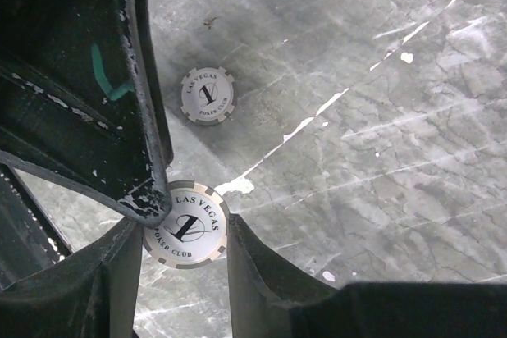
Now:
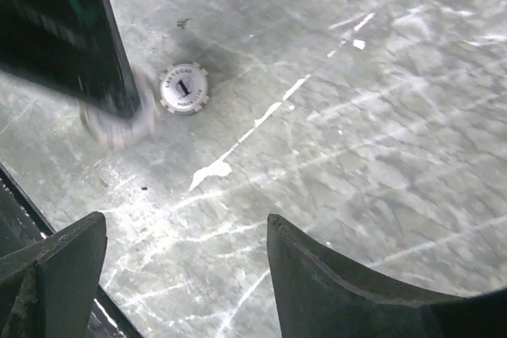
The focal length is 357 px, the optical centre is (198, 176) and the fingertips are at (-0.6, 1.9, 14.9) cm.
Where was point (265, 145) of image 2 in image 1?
[292, 163]
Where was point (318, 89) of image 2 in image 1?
[356, 106]
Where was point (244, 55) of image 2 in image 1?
[275, 62]
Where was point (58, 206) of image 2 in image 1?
[67, 212]
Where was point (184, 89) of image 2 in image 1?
[208, 96]
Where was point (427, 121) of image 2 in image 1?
[476, 150]
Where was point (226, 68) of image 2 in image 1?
[254, 75]
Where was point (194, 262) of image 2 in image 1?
[208, 282]
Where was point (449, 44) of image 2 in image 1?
out of view
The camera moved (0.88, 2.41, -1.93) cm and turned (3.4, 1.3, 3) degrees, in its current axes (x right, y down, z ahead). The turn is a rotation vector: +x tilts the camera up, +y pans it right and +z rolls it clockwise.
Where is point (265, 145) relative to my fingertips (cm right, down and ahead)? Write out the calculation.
Same point in image 1: (292, 163)
Lens distortion: small
Corrected for the turn = (292, 163) rotated by (-3.4, -1.3, -3) degrees = (283, 180)
Shift in y = 180 - 145 = 35 px
Pixels from centre = 180 - 176 = 4 px
Depth = (focal length * move down - pixels from centre * move ahead) / shift = (357 * 2.41 - 4 * (-1.93)) / 35 = (860.37 - (-7.72)) / 35 = 868.09 / 35 = 24.8 cm
Right of the camera = (x - centre x) * depth / focal length = (265 - 198) * 24.8 / 357 = 4.7 cm
Down from the camera = (y - centre y) * depth / focal length = (145 - 176) * 24.8 / 357 = -2.2 cm
Offset = (right, down, depth) - fingertips = (4.7, -2.2, 24.8) - (-0.6, 1.9, 14.9) = (5.3, -4.1, 9.9) cm
If I closed now, would that point be between the fingertips? no
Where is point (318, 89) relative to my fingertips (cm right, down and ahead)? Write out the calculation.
Same point in image 1: (356, 106)
Lens distortion: small
Corrected for the turn = (356, 106) rotated by (-3.4, -1.3, -3) degrees = (342, 121)
Shift in y = 121 - 89 = 32 px
Pixels from centre = 121 - 176 = -55 px
Depth = (focal length * move down - pixels from centre * move ahead) / shift = (357 * 2.41 - (-55) * (-1.93)) / 32 = (860.37 - 106.15) / 32 = 754.22 / 32 = 23.6 cm
Right of the camera = (x - centre x) * depth / focal length = (318 - 198) * 23.6 / 357 = 7.9 cm
Down from the camera = (y - centre y) * depth / focal length = (89 - 176) * 23.6 / 357 = -5.8 cm
Offset = (right, down, depth) - fingertips = (7.9, -5.8, 23.6) - (-0.6, 1.9, 14.9) = (8.5, -7.7, 8.7) cm
If I closed now, would that point be between the fingertips? no
